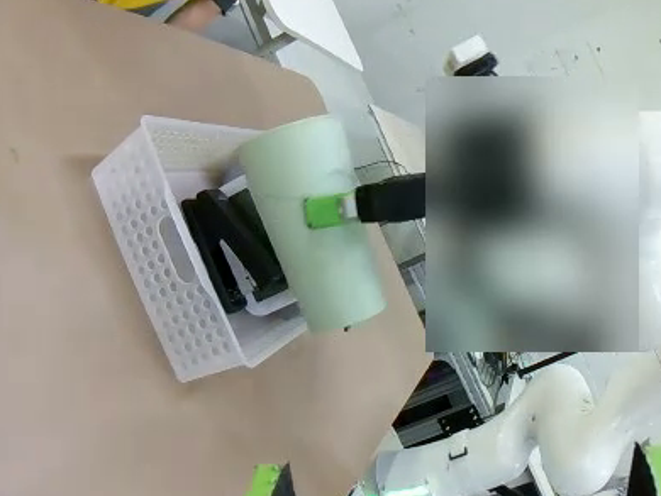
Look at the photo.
how far away is point (297, 141) from the camera in this shot
In inches, please. Round it.
Answer:
18
distance from camera to point (217, 276), in inches? Round it.
Answer:
23
Point (200, 158) is how far from the camera, in inches? Round it.
Answer:
24
What's the z-distance of point (178, 63) from the camera, in inches? Round it.
Answer:
28
